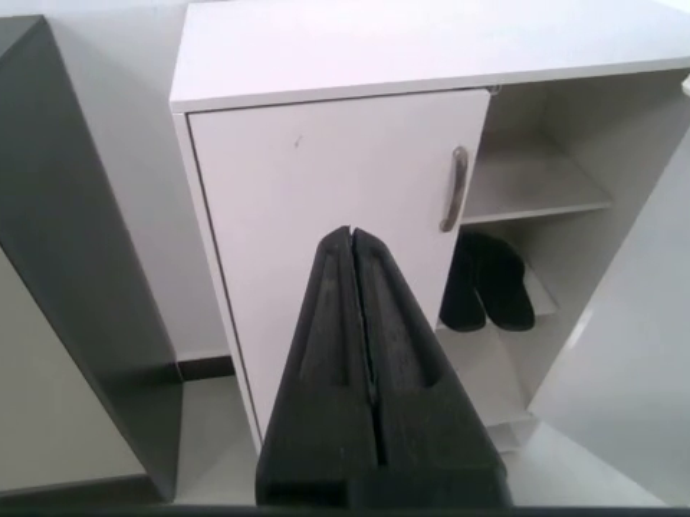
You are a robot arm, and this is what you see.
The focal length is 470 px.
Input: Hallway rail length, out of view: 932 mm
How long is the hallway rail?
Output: 932 mm
Input: distance the black slippers near (486, 280) and pixel (108, 243)
Give it in millimetres.
Output: 608
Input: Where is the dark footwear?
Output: on a shelf in the white cabinet
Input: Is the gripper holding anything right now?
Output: No, it's empty
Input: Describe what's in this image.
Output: A dark gripper points toward a white cabinet with one door closed and the other open, showing shelves with a pair of dark slippers inside.
Input: Need to know the nearer one: pixel (564, 25) or the black slippers near (486, 280).
Output: pixel (564, 25)
Input: I want to know how far pixel (108, 243) is from the camera. Give it in millimetres.
Output: 694
